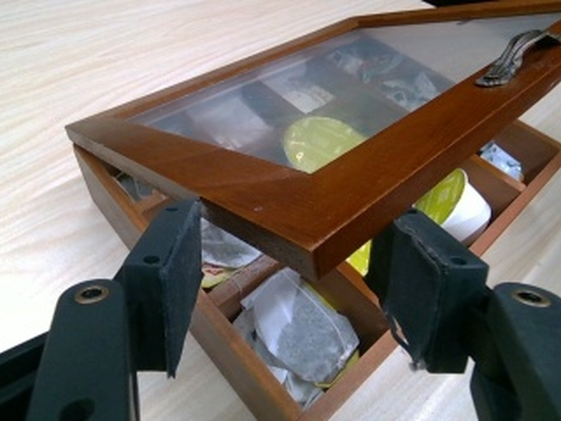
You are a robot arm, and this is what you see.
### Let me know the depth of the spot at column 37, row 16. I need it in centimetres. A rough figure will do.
approx. 39 cm

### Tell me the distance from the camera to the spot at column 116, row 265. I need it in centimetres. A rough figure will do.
approx. 22 cm

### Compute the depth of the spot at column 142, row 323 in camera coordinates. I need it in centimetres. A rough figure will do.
approx. 7 cm

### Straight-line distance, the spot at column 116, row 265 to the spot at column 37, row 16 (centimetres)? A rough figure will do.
approx. 34 cm

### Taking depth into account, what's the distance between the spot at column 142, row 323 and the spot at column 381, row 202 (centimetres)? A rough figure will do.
approx. 6 cm

